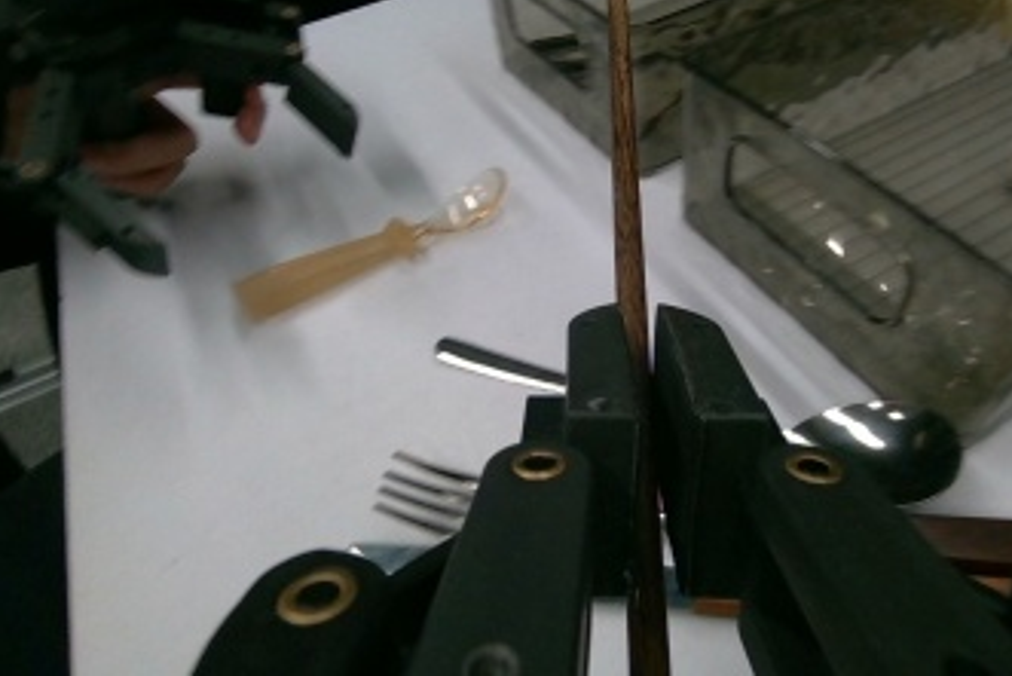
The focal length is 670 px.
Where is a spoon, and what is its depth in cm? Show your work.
Location: (282, 286)
Edge pixels: (241, 305), (507, 187)
Apparent span = √((507 − 241)² + (305 − 187)²) = 291 px
Actual span ≈ 12.6 cm
Depth = focal length × actual span ÷ apparent span = 670 × 12.6 ÷ 291 = 29.0 cm
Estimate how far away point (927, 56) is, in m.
0.322
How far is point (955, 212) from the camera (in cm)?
28.0
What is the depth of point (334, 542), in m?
0.214
